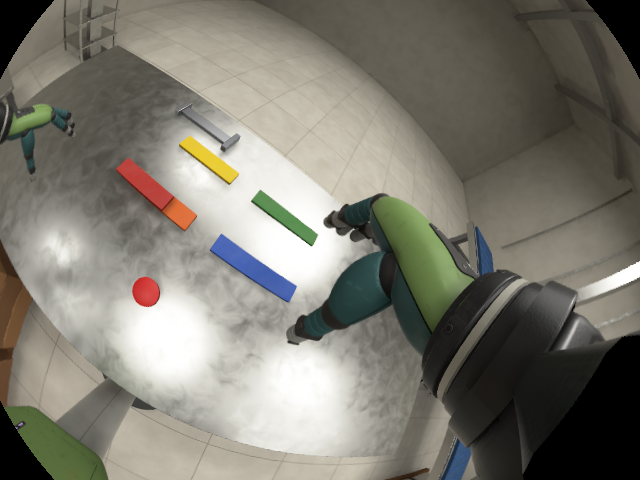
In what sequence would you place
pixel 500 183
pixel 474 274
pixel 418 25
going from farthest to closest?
1. pixel 500 183
2. pixel 418 25
3. pixel 474 274

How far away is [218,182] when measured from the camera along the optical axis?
0.625 meters

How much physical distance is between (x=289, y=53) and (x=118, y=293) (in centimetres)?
420.0

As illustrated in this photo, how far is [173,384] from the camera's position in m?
0.374

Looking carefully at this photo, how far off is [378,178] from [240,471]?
11.225ft

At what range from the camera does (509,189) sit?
407.2 centimetres

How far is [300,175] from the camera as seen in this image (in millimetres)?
827

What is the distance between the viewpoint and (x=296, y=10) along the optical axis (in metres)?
3.441

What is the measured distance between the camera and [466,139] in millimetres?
4790

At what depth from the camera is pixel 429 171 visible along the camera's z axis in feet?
13.511

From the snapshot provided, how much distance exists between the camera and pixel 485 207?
4602 millimetres

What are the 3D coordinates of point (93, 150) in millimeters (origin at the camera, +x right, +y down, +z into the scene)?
(-741, -293, 377)

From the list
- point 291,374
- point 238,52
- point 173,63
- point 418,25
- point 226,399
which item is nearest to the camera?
point 226,399

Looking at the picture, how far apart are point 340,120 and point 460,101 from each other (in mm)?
4207

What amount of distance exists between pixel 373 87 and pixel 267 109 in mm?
3695

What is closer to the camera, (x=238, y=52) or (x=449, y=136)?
(x=238, y=52)

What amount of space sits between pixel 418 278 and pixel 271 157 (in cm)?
80.4

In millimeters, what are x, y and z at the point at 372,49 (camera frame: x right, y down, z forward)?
(1359, -4933, 3930)

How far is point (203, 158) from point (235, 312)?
493 millimetres

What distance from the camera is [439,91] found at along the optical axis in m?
4.136

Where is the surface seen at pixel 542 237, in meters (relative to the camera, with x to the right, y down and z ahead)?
(4.586, -0.052, 2.746)

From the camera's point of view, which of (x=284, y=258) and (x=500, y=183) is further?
(x=500, y=183)

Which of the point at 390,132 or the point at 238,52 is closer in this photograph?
the point at 238,52
